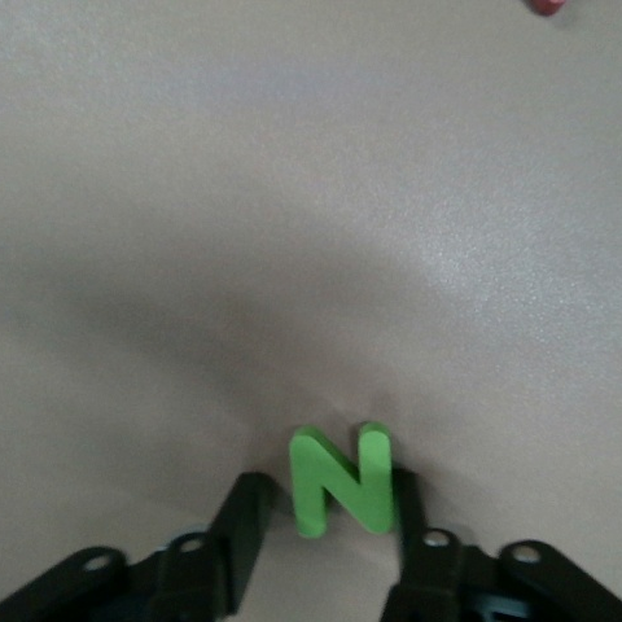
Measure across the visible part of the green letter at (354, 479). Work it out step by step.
Physical span ≈ 2.8 cm
Edges: (293, 483), (391, 477)
Apparent span = √((391 − 293)² + (483 − 477)²) = 98 px
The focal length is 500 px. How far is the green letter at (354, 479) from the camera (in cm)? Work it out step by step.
Distance = focal length × physical span ÷ apparent span = 500 × 2.8 ÷ 98 = 14.3 cm
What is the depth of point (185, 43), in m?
0.143
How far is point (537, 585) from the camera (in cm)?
9.8
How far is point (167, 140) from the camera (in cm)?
14.5
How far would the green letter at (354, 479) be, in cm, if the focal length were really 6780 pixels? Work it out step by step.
Distance = focal length × physical span ÷ apparent span = 6780 × 2.8 ÷ 98 = 193.7 cm
